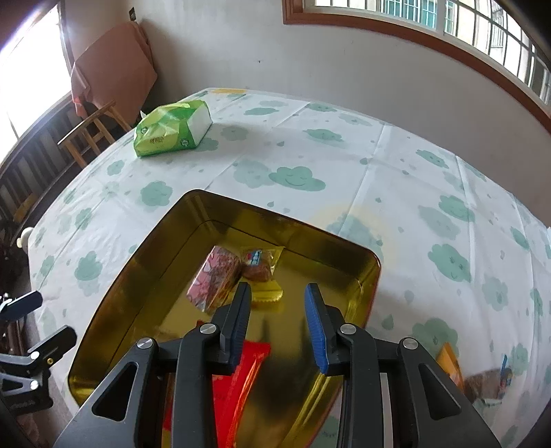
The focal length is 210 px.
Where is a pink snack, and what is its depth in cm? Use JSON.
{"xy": [215, 279], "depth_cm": 15.0}
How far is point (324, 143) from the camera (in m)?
0.299
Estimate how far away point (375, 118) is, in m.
0.359
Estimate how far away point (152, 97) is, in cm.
172.7
